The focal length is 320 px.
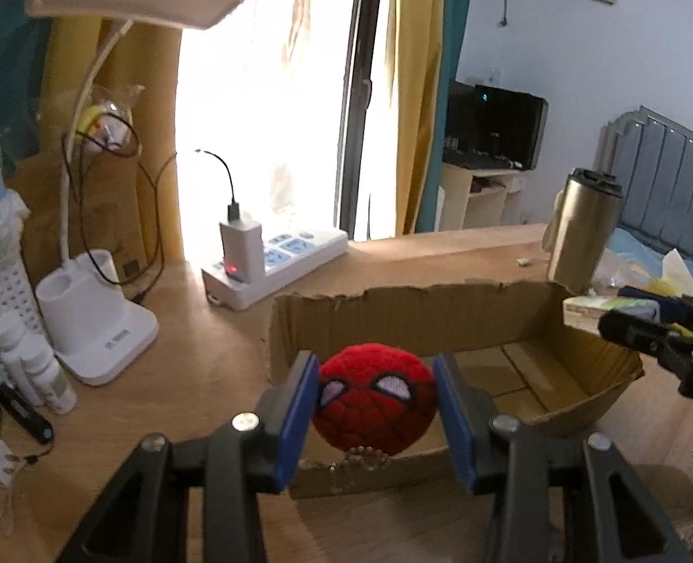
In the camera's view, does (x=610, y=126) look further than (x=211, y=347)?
Yes

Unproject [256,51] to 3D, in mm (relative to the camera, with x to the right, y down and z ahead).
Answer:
(-431, -1031, 1148)

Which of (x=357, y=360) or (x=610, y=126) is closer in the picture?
(x=357, y=360)

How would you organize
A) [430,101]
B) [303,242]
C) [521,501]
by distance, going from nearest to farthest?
[521,501] < [303,242] < [430,101]

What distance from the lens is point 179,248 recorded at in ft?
1.498

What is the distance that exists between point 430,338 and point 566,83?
7.093 feet

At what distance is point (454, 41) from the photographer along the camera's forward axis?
48.74 inches

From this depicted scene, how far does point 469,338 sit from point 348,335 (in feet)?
0.357

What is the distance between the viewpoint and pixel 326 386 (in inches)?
4.23

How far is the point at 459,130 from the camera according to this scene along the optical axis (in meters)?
1.602

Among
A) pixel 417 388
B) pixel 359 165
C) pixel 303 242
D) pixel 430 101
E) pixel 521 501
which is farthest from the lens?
pixel 359 165

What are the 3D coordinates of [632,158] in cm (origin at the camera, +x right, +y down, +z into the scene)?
(177.3, -78.7, 131.0)

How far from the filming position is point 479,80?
5.450ft

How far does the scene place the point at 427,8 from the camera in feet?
2.274

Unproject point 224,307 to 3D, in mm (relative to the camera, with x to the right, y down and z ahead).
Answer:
(-128, 27, 320)

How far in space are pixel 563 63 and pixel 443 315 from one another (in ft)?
7.200

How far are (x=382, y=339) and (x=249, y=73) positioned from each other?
4.739ft

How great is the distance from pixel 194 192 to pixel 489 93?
5.554ft

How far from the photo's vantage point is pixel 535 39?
4.470 ft

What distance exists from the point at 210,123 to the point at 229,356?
1.317 metres

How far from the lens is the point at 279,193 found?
1462 millimetres

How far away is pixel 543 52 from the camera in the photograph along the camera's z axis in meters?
1.378

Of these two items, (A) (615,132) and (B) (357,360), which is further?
(A) (615,132)
